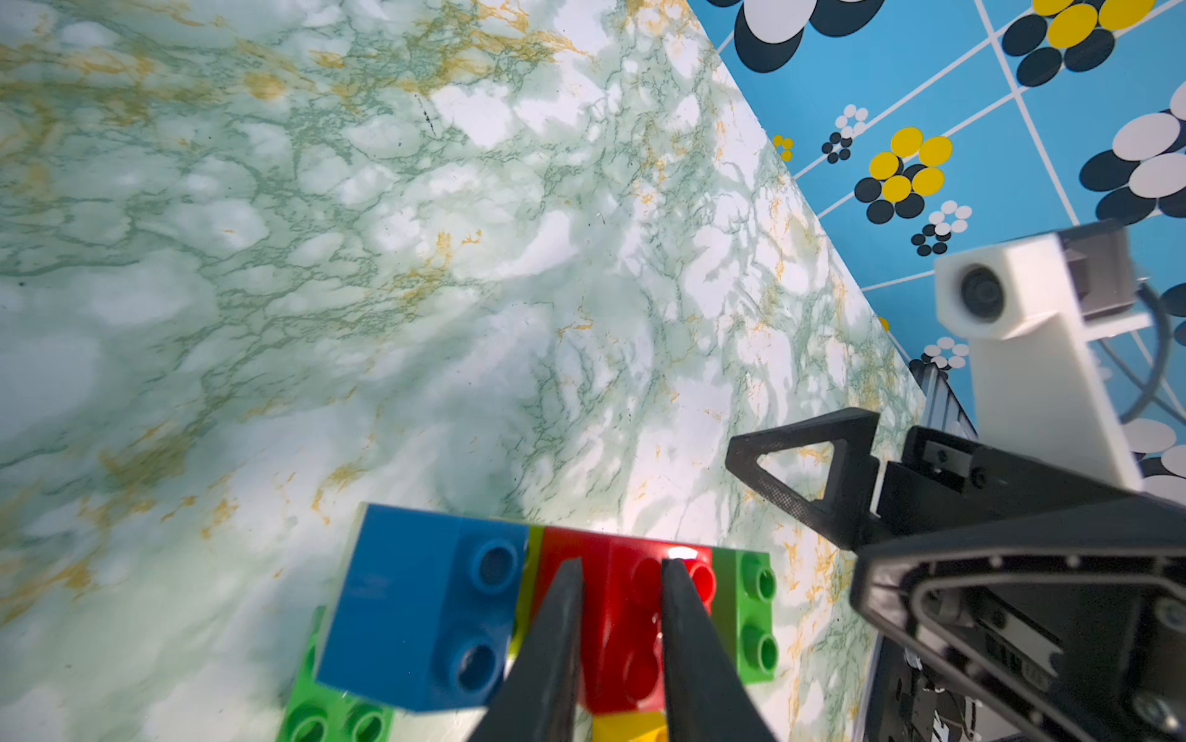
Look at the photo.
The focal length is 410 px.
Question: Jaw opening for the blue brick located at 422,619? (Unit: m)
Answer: About 0.038 meters across.

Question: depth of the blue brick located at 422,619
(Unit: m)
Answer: 0.081 meters.

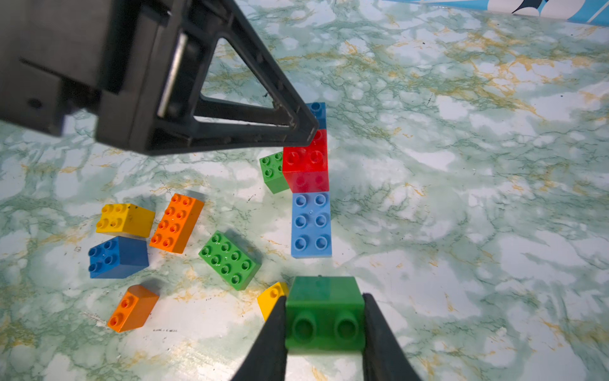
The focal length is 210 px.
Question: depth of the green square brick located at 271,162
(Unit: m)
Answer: 0.253 meters.

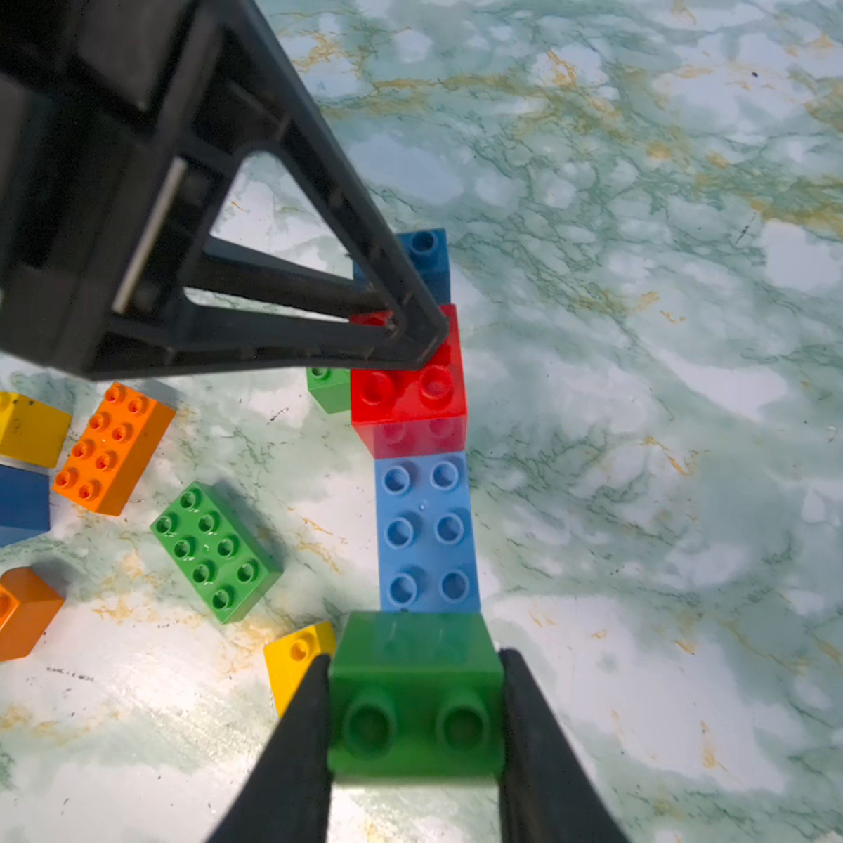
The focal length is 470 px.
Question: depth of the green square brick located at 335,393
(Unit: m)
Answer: 0.242 meters.

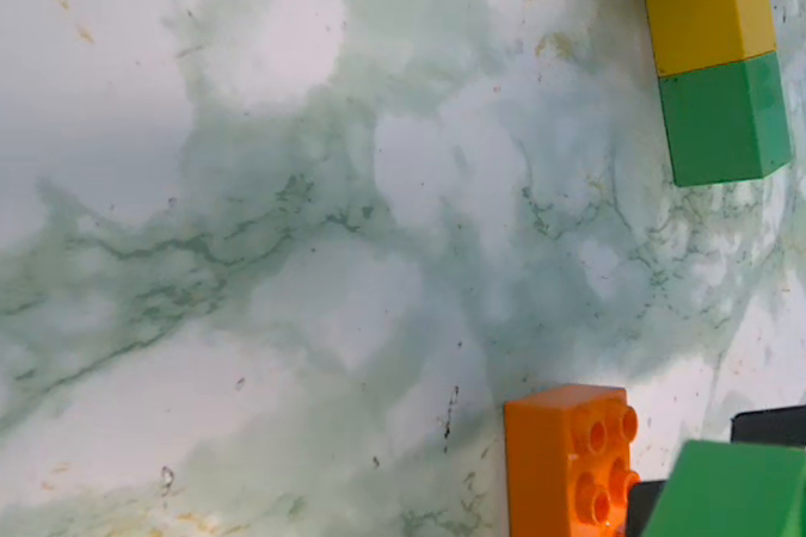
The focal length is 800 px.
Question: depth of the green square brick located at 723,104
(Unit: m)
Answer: 0.274 meters.

